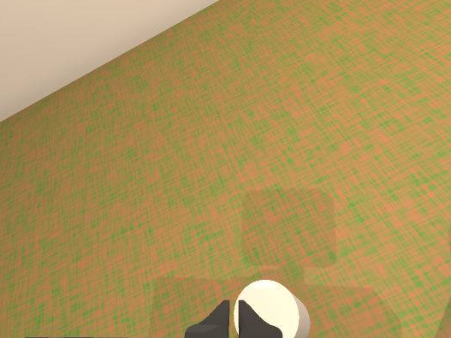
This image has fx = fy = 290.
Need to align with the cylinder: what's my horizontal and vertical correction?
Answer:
right: 2.7 centimetres, down: 1.3 centimetres
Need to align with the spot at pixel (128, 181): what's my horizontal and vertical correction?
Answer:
left: 13.7 centimetres, up: 4.9 centimetres
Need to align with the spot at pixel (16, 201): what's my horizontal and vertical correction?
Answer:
left: 32.1 centimetres, up: 1.5 centimetres
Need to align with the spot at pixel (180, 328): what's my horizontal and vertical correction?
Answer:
left: 5.0 centimetres, down: 7.5 centimetres
